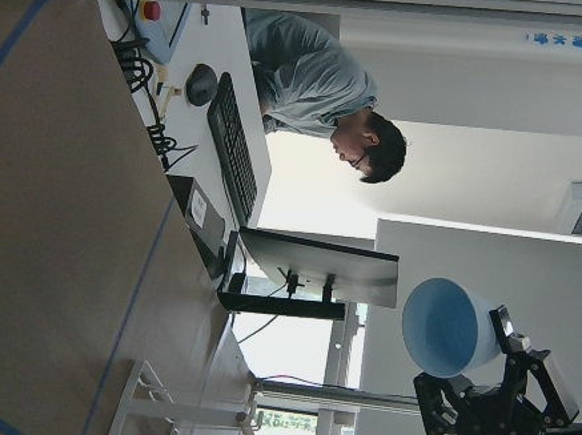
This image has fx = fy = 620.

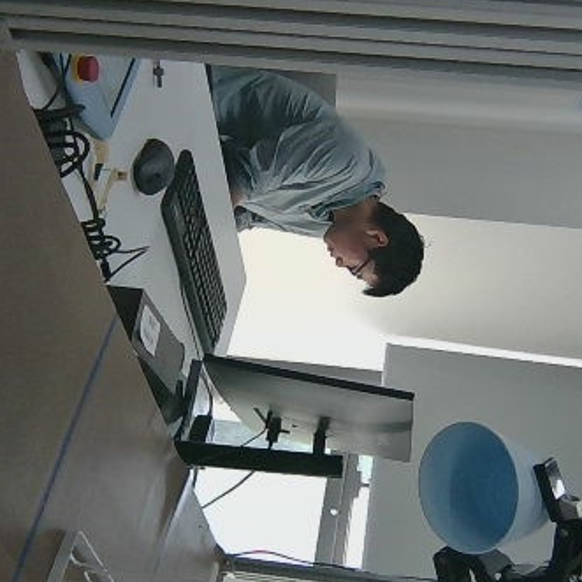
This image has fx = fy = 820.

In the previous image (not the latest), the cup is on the right.
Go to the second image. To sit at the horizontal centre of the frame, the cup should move left.
